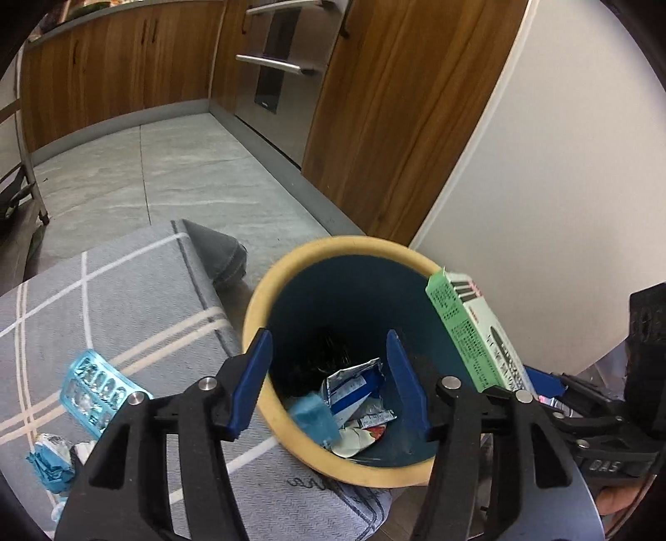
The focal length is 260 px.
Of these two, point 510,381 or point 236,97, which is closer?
point 510,381

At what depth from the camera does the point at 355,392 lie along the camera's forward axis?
343 millimetres

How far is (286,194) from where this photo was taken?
0.78 meters

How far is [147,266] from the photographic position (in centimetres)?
22.8

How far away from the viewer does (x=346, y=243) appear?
28.1 cm

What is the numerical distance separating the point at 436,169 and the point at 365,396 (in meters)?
0.38

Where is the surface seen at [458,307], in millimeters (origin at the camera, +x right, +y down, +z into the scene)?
(72, 19, 130)

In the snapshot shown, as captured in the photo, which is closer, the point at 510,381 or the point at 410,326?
the point at 510,381

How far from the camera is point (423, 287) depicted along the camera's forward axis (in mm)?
302

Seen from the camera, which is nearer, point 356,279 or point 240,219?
point 356,279

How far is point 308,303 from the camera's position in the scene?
291mm

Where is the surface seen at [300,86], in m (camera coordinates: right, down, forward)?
(-0.078, -0.502, 0.555)

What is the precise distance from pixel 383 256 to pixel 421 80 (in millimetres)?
326

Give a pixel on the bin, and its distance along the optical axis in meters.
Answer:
(267, 300), 0.208 meters

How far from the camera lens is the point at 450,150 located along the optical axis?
0.35 m

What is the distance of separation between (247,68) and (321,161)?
615 millimetres

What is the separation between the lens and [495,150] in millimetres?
213

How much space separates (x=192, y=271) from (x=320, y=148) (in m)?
0.48
